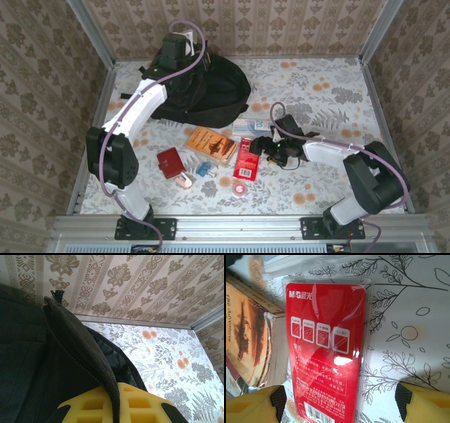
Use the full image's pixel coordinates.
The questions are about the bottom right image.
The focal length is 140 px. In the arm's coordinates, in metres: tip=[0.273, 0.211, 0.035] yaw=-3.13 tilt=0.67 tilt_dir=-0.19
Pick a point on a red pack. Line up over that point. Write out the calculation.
Red pack: at (325, 350)
Spot straight below the gripper: (353, 379)
Error right in the image ≈ -0.024 m
Error up in the image ≈ 0.020 m
Image right, in the arm's axes = (cos(yaw), sin(yaw)) = (cos(-3.13), sin(-3.13)) = (-1.000, -0.012)
Image up, in the arm's axes = (-sin(yaw), cos(yaw)) = (0.012, -1.000)
Move = error right × image right + error up × image up = -0.024 × (-1.000, -0.012) + 0.020 × (0.012, -1.000) = (0.024, -0.020) m
Target = tip + move = (0.273, 0.211) + (0.024, -0.020) = (0.297, 0.191) m
Distance to move = √(0.024² + (-0.020)²) = 0.031 m
Already lined up (within 0.02 m)? 0.031 ≥ 0.02, so no
